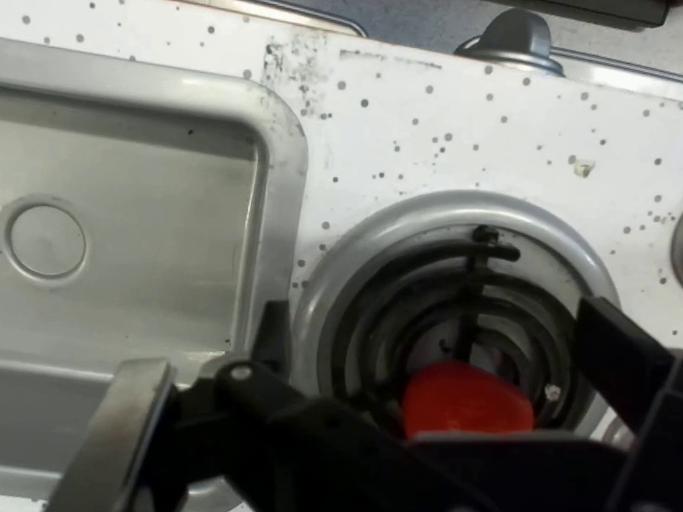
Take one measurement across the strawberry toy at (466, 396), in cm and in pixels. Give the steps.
Physical span ≈ 4.5 cm
Endpoints: (401, 400), (523, 394)
Span in the image = sqrt((523 - 401)^2 + (400 - 394)^2) = 122 px
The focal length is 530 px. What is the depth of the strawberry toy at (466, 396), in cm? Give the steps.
Distance from the camera = focal length * physical span / span in the image = 530 * 4.5 / 122 = 19.5 cm
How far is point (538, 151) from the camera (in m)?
0.203
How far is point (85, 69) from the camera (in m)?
0.186
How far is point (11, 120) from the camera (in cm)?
25.7
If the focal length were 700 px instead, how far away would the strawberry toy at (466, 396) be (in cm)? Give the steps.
Distance from the camera = focal length * physical span / span in the image = 700 * 4.5 / 122 = 25.8 cm
